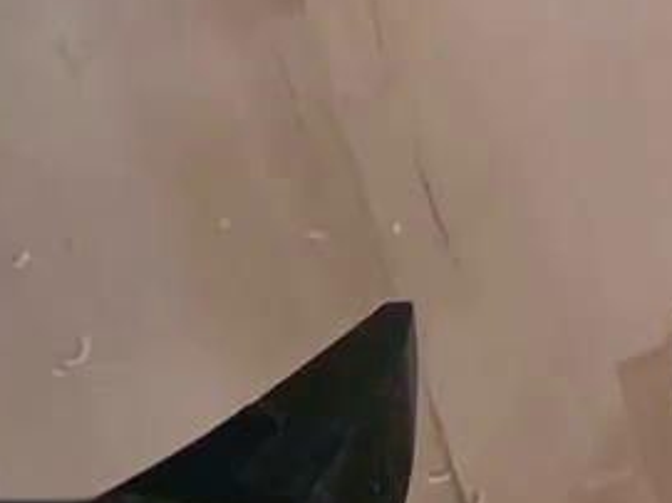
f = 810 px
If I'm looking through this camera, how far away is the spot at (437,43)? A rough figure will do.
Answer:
From the viewpoint of this photo, the spot at (437,43) is 7 inches away.
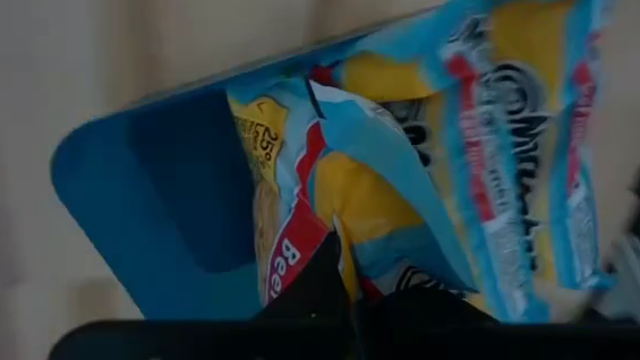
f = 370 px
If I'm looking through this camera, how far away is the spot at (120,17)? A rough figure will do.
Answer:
From the viewpoint of this photo, the spot at (120,17) is 6 inches away.
